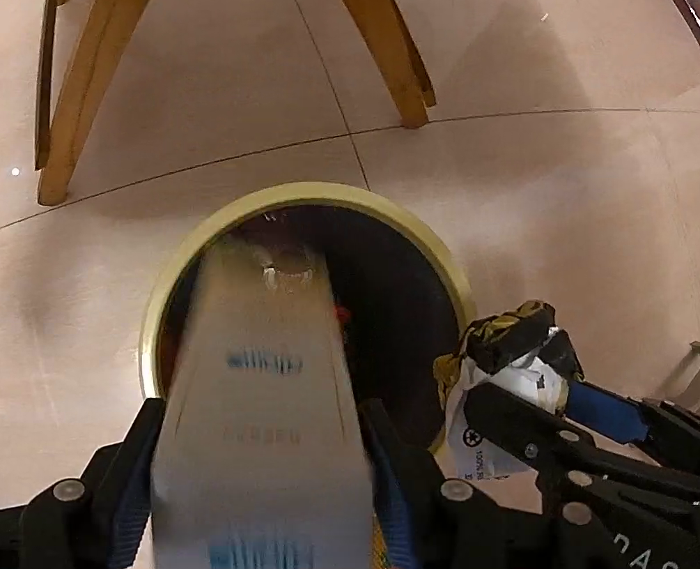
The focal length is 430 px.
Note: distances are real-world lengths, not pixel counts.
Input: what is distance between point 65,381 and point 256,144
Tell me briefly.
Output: I get 40.8 cm.
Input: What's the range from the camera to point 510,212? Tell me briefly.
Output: I'd estimate 63.4 cm.
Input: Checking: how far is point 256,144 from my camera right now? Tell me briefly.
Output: Approximately 54.7 cm.
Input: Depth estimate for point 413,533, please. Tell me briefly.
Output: 7.1 cm, roughly.
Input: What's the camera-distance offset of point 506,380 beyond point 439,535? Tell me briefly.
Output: I'd say 7.8 cm.
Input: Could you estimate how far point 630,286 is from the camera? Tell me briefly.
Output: It's about 69.5 cm away.
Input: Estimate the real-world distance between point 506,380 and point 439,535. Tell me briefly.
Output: Somewhere around 8.9 cm.
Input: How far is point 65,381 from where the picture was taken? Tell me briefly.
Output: Depth: 45.8 cm.
